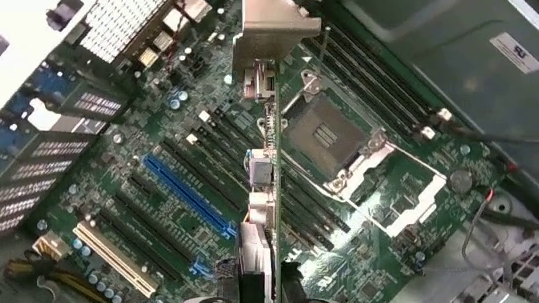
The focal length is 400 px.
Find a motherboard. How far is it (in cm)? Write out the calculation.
Pixel: (380, 186)
Opposite edges: (131, 70), (394, 295)
Size in pixels = sqrt((394 - 131)**2 + (295 - 70)**2) = 346 px
Real size ~ 29.8 cm
Distance = focal length * real size / size in pixels = 400 * 29.8 / 346 = 34.5 cm
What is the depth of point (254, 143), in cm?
33.4
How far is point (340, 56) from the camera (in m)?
0.332
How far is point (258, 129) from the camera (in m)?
0.337
